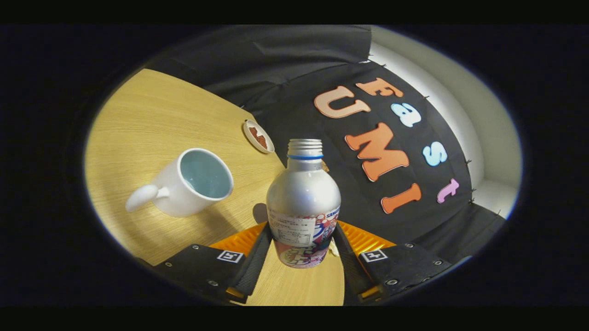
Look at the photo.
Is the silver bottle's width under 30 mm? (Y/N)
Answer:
N
